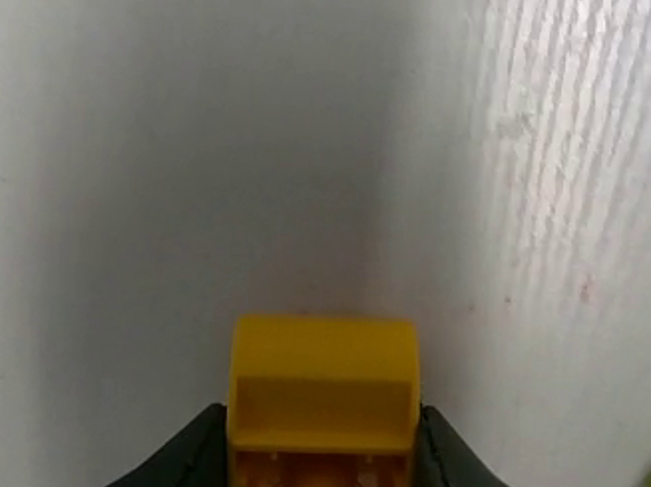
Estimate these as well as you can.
camera to the spot at (397, 352) distance pls
[inches] Use a full sentence.
The spot at (397, 352) lies at roughly 5.1 in from the camera.
What's the range from the camera to the spot at (216, 394) in inches? Use a full sentence.
The picture puts the spot at (216, 394) at a depth of 6.1 in.
How far are the spot at (317, 261) and the spot at (216, 394) from each other in inches? Use a full sentence.
The distance separating the spot at (317, 261) and the spot at (216, 394) is roughly 1.4 in.
Guess how far the spot at (30, 239) is from the lens. [inches] Use a full sentence.
The spot at (30, 239) sits 6.0 in from the camera.
If I'm looking through this camera, how far away is the spot at (279, 136) in inches? Use a full sentence.
In this image, the depth of the spot at (279, 136) is roughly 5.6 in.
